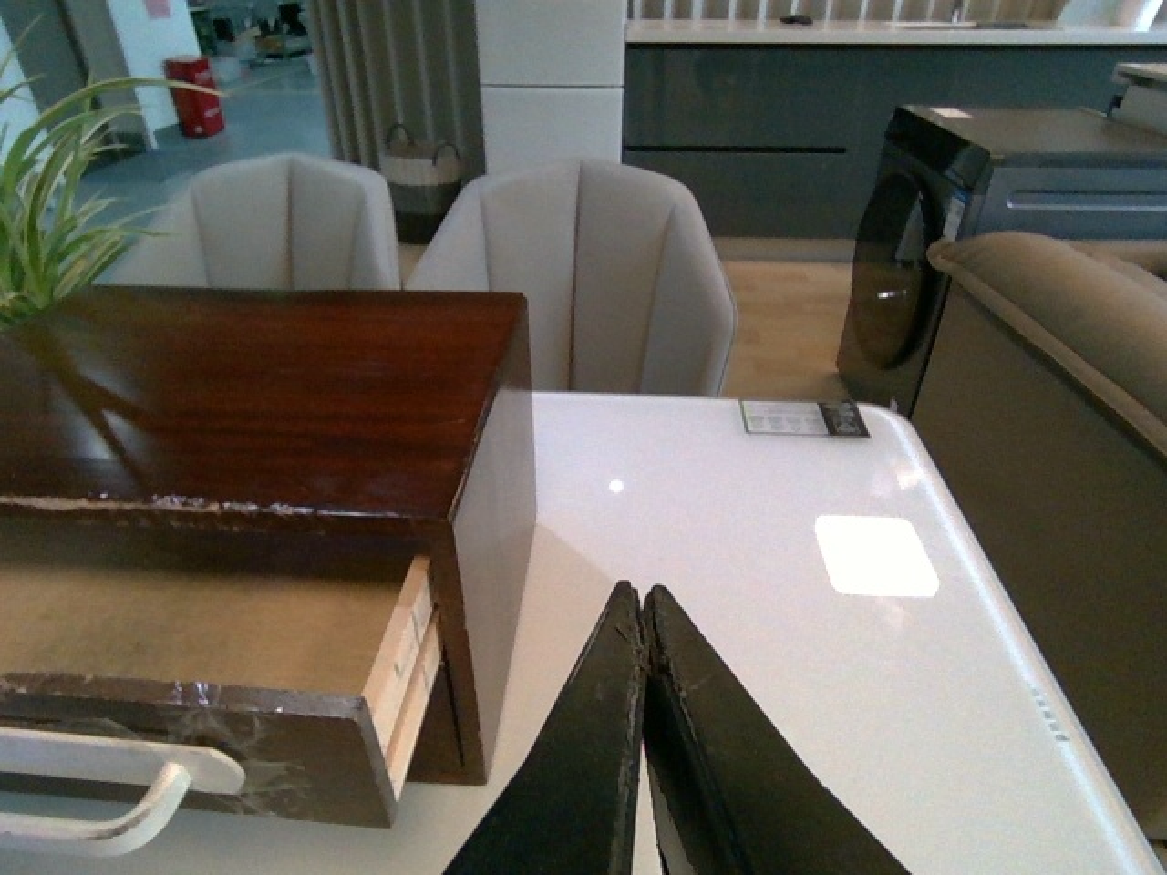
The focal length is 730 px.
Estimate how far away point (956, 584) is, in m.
0.62
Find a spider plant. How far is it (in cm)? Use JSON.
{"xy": [59, 245], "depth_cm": 62.4}
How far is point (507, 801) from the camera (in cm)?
6.2
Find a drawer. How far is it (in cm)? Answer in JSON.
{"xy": [278, 651], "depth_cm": 37.0}
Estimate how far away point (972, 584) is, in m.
0.62
